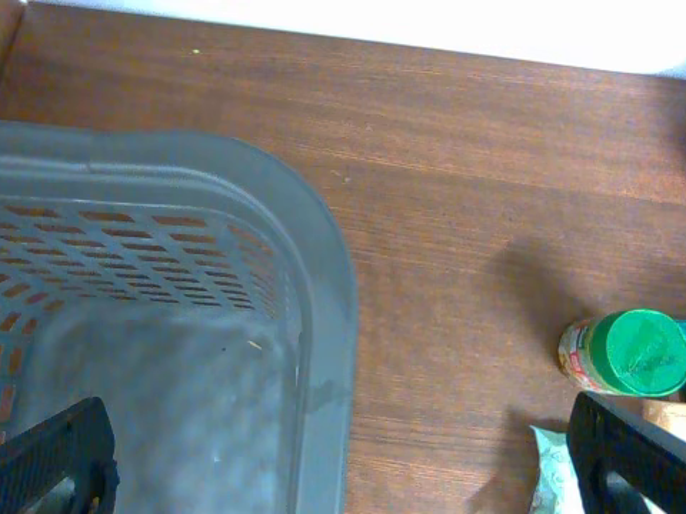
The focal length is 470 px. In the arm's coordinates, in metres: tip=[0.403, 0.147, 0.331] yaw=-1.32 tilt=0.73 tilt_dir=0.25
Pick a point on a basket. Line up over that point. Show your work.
Basket: pixel (117, 264)
Spot straight below the gripper: (340, 409)
Gap right in the image ≈ -0.146 m
Gap up in the image ≈ 0.082 m
Image right, in the arm's axes = (cos(yaw), sin(yaw)) = (cos(-1.32), sin(-1.32)) = (0.248, -0.969)
Image up, in the arm's axes = (-sin(yaw), cos(yaw)) = (0.969, 0.248)
Move = gap right × image right + gap up × image up = -0.146 × (0.248, -0.969) + 0.082 × (0.969, 0.248) = (0.043, 0.162) m
Target = tip + move = (0.403, 0.147) + (0.043, 0.162) = (0.446, 0.309) m
Distance to move = √(0.043² + 0.162²) = 0.168 m
Lined up before the move (within 0.02 m)? 0.168 ≥ 0.02, so no
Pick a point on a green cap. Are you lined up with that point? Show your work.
Green cap: pixel (638, 343)
Spot straight below the gripper: (340, 409)
Gap right in the image ≈ 0.228 m
Gap up in the image ≈ 0.040 m
Image right, in the arm's axes = (cos(yaw), sin(yaw)) = (cos(-1.32), sin(-1.32)) = (0.248, -0.969)
Image up, in the arm's axes = (-sin(yaw), cos(yaw)) = (0.969, 0.248)
Move = gap right × image right + gap up × image up = 0.228 × (0.248, -0.969) + 0.040 × (0.969, 0.248) = (0.095, -0.211) m
Target = tip + move = (0.403, 0.147) + (0.095, -0.211) = (0.498, -0.064) m
Distance to move = √(0.095² + (-0.211)²) = 0.231 m
Lined up (within 0.02 m)? 0.231 ≥ 0.02, so no
